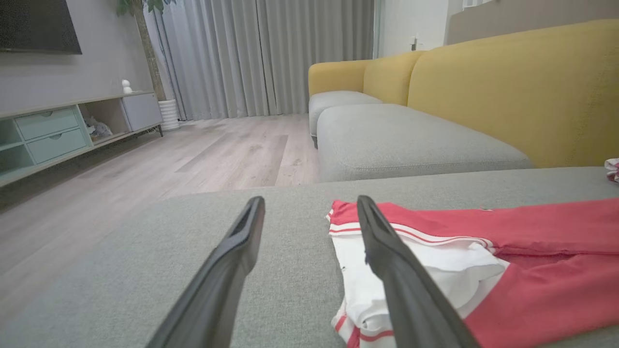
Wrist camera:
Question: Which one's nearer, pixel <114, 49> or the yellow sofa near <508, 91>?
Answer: Should be the yellow sofa near <508, 91>.

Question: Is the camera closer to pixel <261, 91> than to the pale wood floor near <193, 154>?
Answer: no

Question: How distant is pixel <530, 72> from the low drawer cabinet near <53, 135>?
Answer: Estimated: 246.1 cm.

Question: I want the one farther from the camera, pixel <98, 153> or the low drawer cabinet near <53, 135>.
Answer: Pixel <98, 153>, it's more distant.

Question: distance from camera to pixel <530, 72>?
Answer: The camera is 66.4 cm from pixel <530, 72>.

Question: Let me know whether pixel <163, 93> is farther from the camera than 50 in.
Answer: yes

